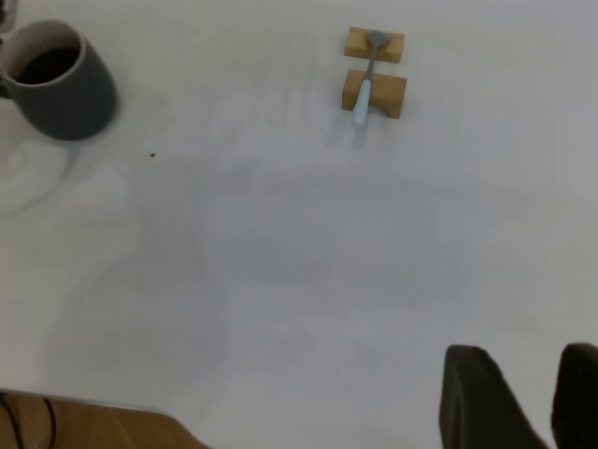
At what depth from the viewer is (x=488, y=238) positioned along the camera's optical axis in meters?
0.51

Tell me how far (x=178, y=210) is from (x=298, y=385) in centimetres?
19.6

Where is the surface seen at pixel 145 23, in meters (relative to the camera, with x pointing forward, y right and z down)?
(0.644, -0.168, -0.232)

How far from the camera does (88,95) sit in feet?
1.75

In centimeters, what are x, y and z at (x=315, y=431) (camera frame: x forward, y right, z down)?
(43.6, 1.6, 15.4)

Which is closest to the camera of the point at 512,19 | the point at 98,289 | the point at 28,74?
the point at 98,289

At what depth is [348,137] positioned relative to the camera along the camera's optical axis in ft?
1.85

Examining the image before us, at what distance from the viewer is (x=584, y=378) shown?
117 mm

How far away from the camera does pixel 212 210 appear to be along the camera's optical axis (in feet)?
1.74

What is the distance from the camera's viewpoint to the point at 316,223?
1.706ft

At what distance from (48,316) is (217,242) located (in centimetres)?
15.4

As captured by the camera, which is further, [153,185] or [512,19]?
[512,19]

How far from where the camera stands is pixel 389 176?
541 millimetres

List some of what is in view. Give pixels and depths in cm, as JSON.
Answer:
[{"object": "cup", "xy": [70, 98], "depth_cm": 52.0}, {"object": "spoon", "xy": [363, 98], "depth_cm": 53.8}]

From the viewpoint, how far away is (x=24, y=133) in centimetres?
57.7

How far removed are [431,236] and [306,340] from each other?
0.15 meters

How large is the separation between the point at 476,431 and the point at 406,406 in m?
0.38

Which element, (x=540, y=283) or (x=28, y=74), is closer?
(x=540, y=283)
